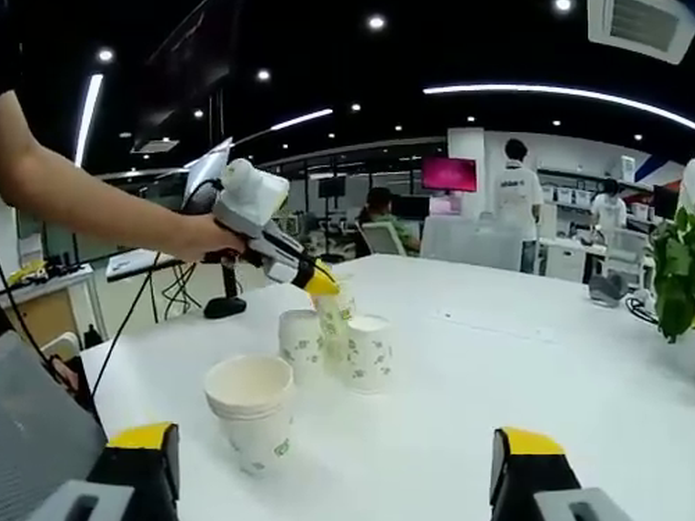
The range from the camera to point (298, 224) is 5.52 m.
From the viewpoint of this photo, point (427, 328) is 0.53 m away.
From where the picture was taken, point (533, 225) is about 2.05 m away.
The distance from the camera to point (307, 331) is 0.35 m.
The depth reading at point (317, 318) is 0.37 m.
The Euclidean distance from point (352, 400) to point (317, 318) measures 0.11 m.
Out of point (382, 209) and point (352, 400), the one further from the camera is point (382, 209).
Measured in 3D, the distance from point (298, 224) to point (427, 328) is 5.17 m.
